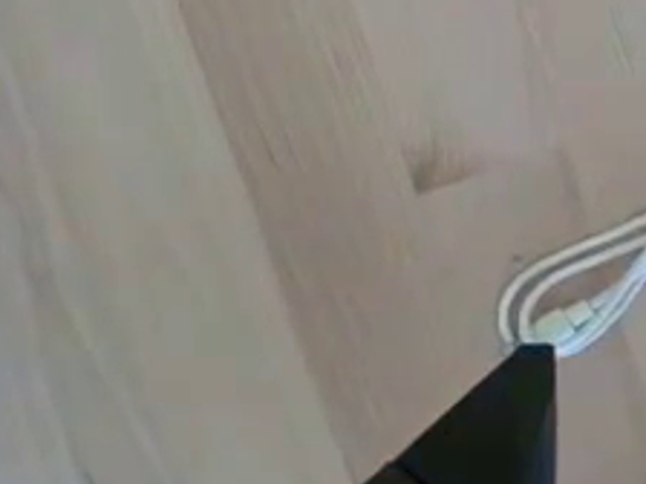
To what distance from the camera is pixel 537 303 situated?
0.28 m

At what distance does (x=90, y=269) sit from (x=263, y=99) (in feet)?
0.23

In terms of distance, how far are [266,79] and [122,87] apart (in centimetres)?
4.0

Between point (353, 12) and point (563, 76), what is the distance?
66 mm

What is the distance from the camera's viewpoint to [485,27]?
0.28 m

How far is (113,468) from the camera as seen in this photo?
11.48 inches

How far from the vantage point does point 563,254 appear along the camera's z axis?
0.925ft

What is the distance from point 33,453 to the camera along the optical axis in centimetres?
29.2

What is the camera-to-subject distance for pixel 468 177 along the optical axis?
0.28 meters

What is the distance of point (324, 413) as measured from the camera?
0.947ft

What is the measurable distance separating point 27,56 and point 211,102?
50 millimetres

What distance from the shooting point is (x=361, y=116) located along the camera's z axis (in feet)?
0.93

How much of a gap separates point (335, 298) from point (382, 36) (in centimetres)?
8.0

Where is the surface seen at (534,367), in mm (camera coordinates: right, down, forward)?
(22, 13, 94)

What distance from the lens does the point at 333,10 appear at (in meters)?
0.28

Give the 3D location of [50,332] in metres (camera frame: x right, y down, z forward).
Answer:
(-0.074, 0.025, 0.290)

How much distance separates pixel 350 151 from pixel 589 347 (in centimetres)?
9.6

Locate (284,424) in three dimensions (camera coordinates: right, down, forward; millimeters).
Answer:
(-10, 54, 289)
